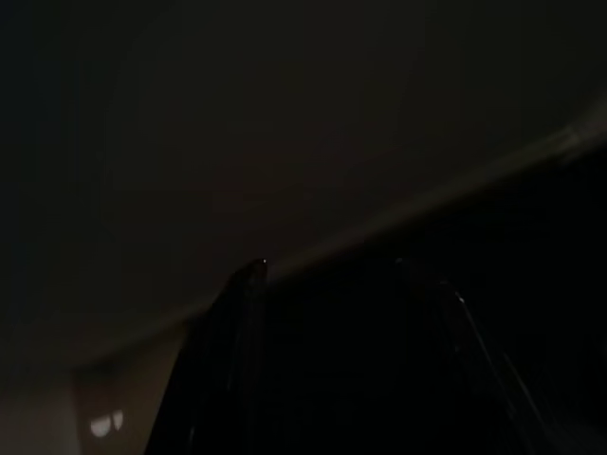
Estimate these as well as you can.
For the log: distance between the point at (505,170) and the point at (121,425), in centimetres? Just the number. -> 80.4
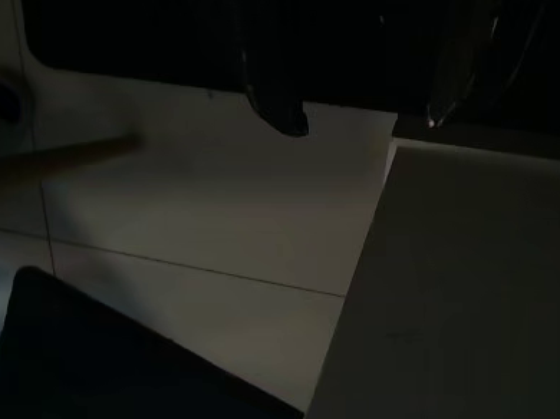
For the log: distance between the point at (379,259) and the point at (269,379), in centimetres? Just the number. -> 59.9
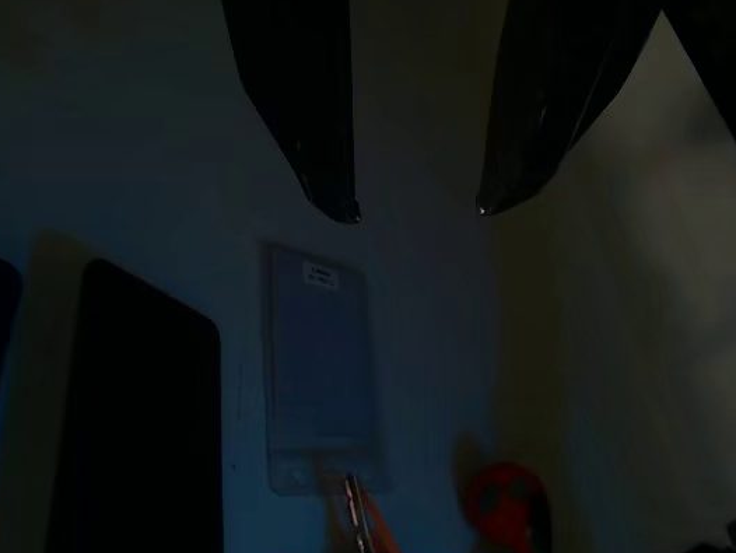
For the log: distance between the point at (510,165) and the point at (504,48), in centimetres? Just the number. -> 1.8
